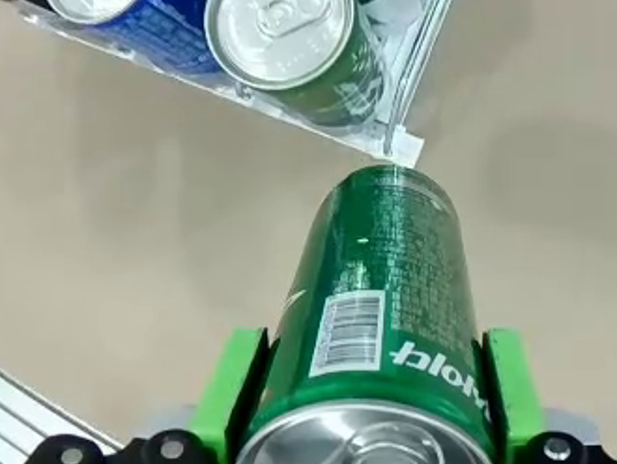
**How far off is point x=397, y=459 from whoever took this picture? Say it as you would aloud.**
Four inches

**How far off is point x=51, y=423 from whoever took this picture? Say it as you would aloud.**
Twenty-two inches

**How far off is point x=223, y=300 from whoever took this picture? Say it as you would aloud.**
Fifteen inches

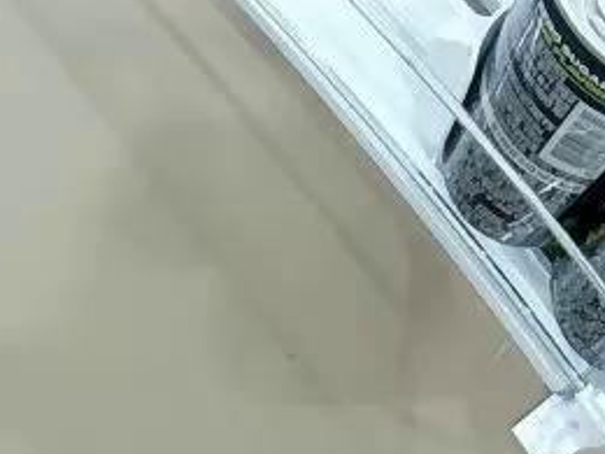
**How far off is point x=43, y=324 from whoever took this picture? Say it as you would aloud.**
Ten inches

**How far off is point x=208, y=259 from whoever took this picture? Say it as you would aloud.**
Eleven inches

**How far off is point x=5, y=231 from whoever took this picture? Say it as you would aloud.**
Eleven inches

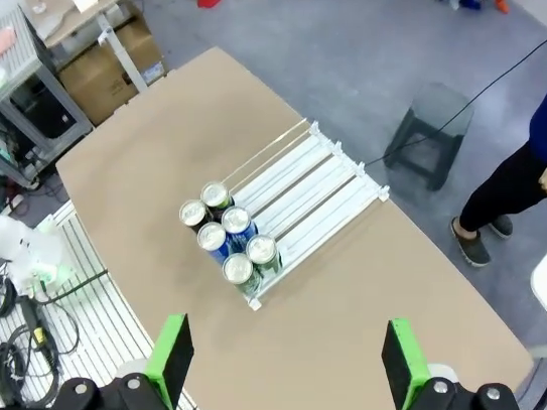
**How far off is point x=236, y=359 from whoever took this picture? Say it as you would aloud.**
Twenty-seven inches

**How far off is point x=435, y=178 from whoever took this picture? Say it as you would aloud.**
Sixty-five inches

**How far off is point x=114, y=339 from whoever took this picture? Say it as you would aloud.**
Thirty-three inches

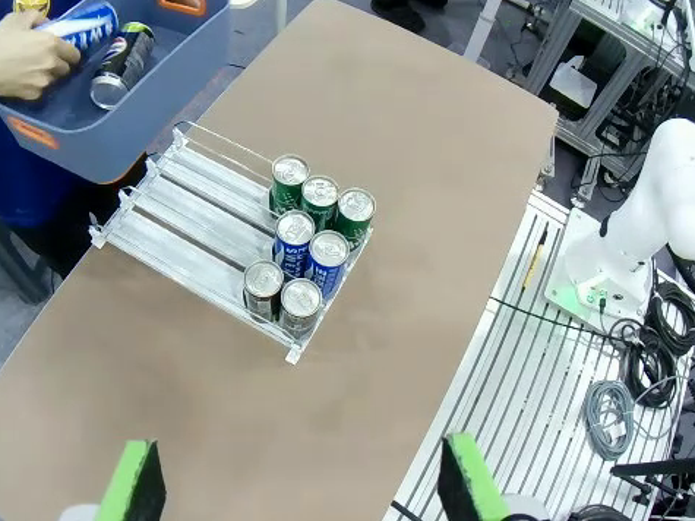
**How far off is point x=79, y=92 from whoever took this picture? Say it as you would aloud.**
Twenty-three inches

**How far off is point x=558, y=397 from whoever took this picture? Say it as you would aloud.**
Thirty-seven inches

**How far off is point x=670, y=91 from whoever took this picture? Say it as you would aloud.**
Eighty-one inches

